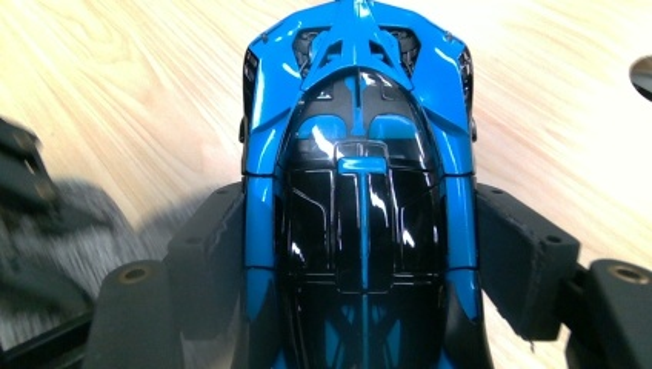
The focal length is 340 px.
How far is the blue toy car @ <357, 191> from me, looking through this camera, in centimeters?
around 7.7 cm
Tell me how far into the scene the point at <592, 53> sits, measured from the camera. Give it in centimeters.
around 24.5 cm
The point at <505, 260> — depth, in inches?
around 2.8 in
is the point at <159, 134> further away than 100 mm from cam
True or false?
true
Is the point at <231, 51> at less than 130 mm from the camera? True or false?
false
